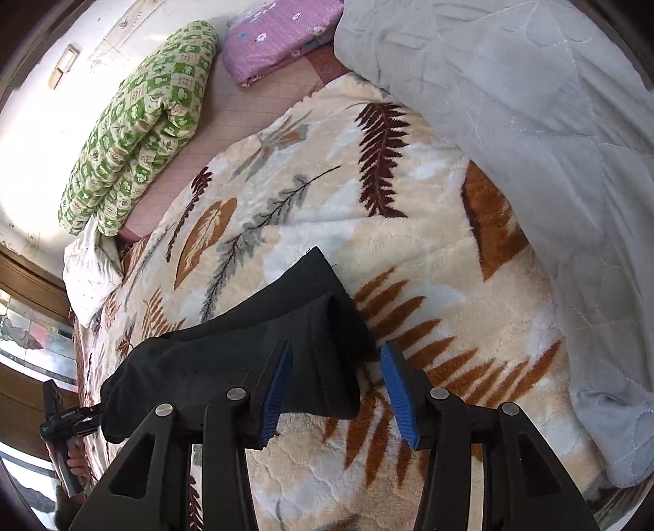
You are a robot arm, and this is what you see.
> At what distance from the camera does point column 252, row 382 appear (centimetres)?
8.3 centimetres
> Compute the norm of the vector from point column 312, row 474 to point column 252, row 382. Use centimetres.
11.3 centimetres
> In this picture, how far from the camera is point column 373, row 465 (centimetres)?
12.3 centimetres
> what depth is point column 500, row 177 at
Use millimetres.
130 millimetres
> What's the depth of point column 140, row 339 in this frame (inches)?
13.9 inches
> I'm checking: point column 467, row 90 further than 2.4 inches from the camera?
yes
